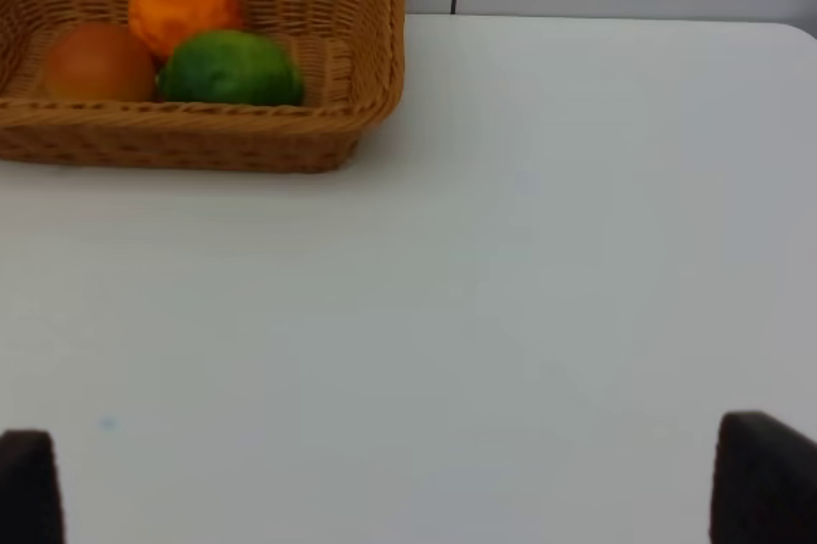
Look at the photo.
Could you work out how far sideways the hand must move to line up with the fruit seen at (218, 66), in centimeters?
left: 7.3 cm

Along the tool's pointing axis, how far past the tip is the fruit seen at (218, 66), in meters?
0.419 m

